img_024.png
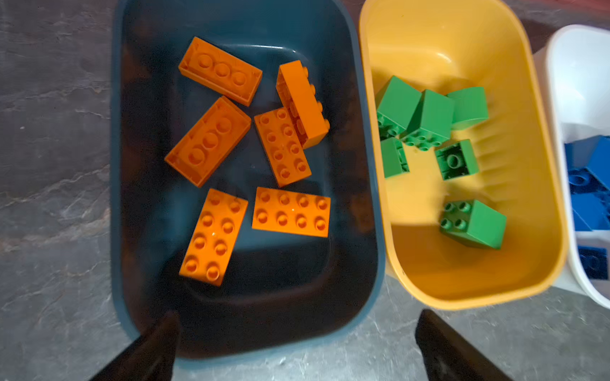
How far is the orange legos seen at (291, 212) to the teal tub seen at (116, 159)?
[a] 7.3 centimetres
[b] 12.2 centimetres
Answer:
b
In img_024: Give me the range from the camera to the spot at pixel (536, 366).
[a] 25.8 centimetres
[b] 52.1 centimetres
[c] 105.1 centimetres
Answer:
a
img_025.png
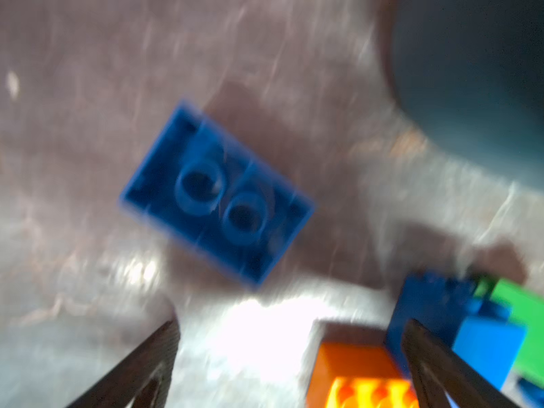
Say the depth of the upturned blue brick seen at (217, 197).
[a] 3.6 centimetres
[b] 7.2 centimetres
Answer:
b
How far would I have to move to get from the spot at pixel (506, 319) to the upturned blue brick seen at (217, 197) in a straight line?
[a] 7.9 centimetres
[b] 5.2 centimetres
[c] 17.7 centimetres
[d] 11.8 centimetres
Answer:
d
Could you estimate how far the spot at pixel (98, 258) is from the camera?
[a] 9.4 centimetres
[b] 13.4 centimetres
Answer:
a
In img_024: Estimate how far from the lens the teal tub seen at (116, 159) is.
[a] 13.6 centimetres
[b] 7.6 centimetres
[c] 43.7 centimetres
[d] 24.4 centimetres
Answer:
a
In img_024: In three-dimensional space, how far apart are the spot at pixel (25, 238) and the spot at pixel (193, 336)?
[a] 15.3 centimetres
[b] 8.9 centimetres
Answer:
a
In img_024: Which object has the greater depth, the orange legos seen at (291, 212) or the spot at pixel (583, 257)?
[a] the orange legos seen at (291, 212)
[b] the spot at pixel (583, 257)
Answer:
b
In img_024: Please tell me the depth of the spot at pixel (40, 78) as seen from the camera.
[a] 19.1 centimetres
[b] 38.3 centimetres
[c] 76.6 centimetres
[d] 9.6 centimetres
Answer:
a
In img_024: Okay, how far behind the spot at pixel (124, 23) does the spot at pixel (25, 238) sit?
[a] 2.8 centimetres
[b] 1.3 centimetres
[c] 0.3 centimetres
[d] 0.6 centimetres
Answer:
a
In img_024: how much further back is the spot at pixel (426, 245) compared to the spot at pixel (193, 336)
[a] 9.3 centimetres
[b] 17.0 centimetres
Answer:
a
